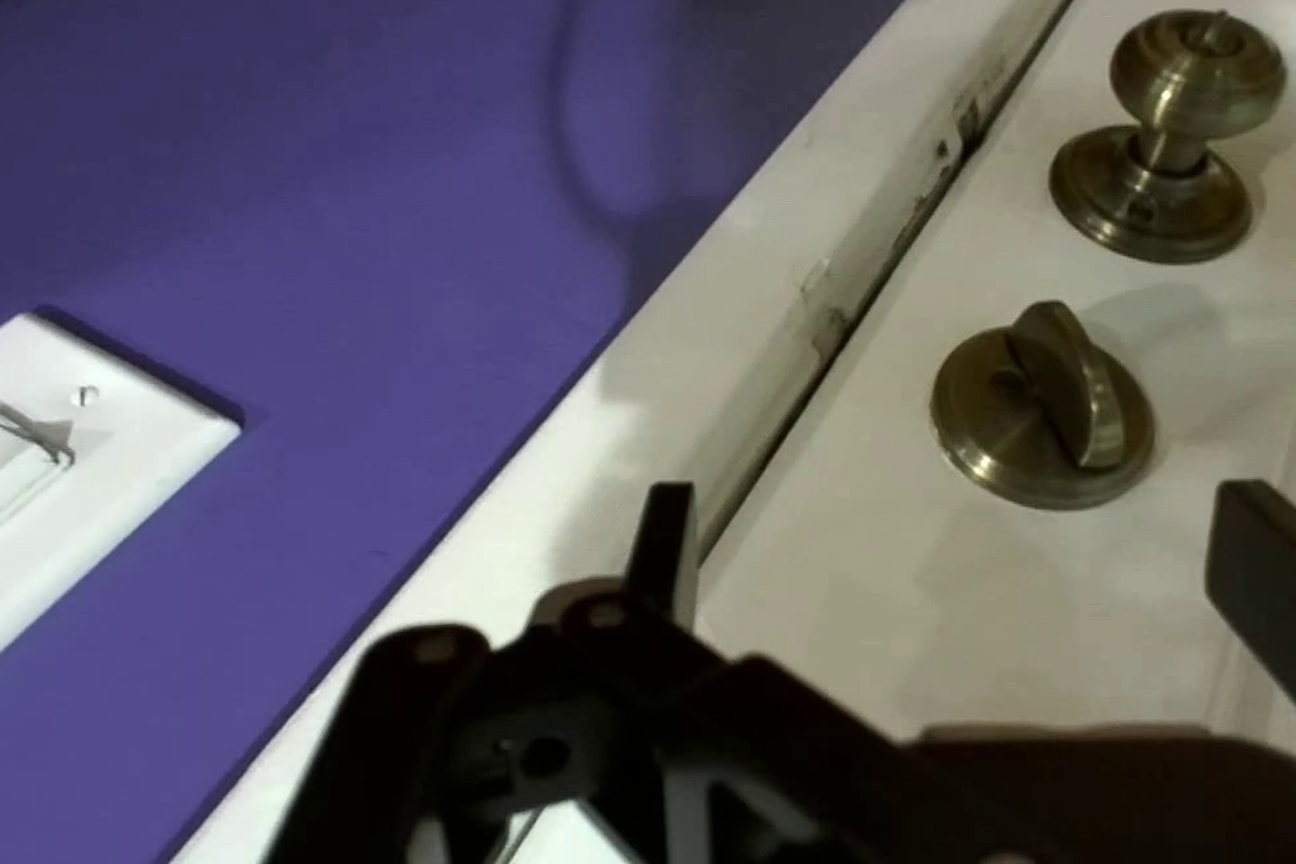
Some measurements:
Prompt: Estimate how far from the lens the round brass knob is.
Response: 29.7 centimeters.

Prompt: I'd like to know the width of the brass thumb-turn lock.
Response: Maybe 6.1 centimeters.

Prompt: Can you tell how far the brass thumb-turn lock is from the camera?
Response: Depth: 26.2 centimeters.

Prompt: Estimate, in the real 3D scene, the distance from the round brass knob near x=1171, y=135 to the brass thumb-turn lock near x=1047, y=409.
Response: About 10.4 centimeters, straight-line.

